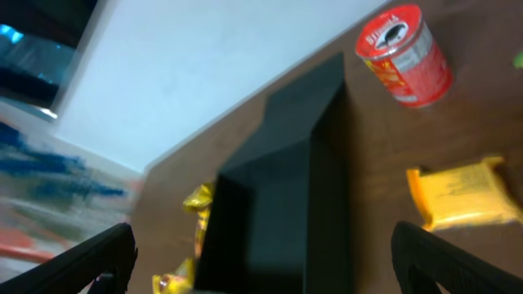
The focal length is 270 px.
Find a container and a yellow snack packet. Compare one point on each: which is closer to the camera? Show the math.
Container: pixel (398, 50), depth ≈ 26.3 cm
Yellow snack packet: pixel (460, 196), depth ≈ 23.2 cm
Compare the depths: 23.2 < 26.3
Closer: yellow snack packet
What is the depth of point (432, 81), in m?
0.290
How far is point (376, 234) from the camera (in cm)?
29.0
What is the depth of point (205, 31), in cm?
53.1
